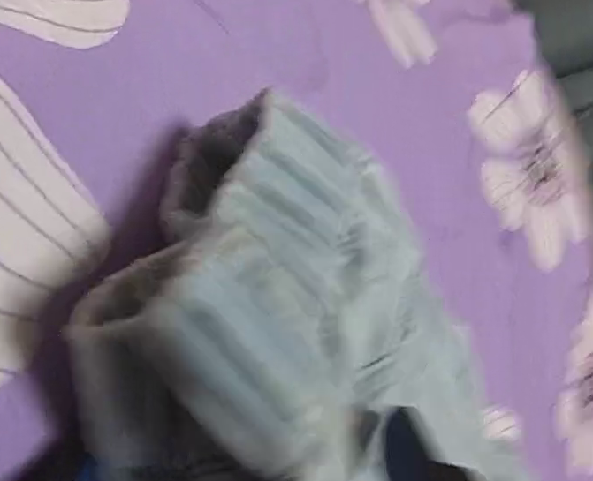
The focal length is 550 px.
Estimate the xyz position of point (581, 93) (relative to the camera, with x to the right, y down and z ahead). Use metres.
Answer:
(0.726, -0.385, 1.219)

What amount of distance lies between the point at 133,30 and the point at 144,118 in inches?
1.35

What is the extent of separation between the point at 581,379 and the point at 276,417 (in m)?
0.677

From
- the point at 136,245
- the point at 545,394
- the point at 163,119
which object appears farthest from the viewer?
the point at 545,394

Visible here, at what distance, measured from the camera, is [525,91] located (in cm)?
60.7

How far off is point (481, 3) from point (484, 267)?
0.335 meters

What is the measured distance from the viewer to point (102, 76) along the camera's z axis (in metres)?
0.149

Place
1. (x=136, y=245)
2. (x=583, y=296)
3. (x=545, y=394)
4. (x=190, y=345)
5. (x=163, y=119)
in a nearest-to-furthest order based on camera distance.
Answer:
1. (x=190, y=345)
2. (x=136, y=245)
3. (x=163, y=119)
4. (x=545, y=394)
5. (x=583, y=296)

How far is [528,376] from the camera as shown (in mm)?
511

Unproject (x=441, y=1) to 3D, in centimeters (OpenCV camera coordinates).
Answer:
(16.7, -27.4, 56.4)

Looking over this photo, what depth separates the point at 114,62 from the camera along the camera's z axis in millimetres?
154

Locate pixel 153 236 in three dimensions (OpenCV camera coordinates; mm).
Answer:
(-40, -2, 148)

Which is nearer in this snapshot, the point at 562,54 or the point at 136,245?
the point at 136,245

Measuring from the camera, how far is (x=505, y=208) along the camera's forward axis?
0.564 metres

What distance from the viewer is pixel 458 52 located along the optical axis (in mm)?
572

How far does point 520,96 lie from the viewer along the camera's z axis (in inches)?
23.71

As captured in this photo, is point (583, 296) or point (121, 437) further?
point (583, 296)

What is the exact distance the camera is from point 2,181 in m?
0.111

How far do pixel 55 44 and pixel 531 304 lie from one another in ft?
1.790

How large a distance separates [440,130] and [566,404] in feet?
1.278

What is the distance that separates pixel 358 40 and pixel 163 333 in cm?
32.6

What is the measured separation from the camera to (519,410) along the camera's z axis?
1.480ft

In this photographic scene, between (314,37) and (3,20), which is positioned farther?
(314,37)
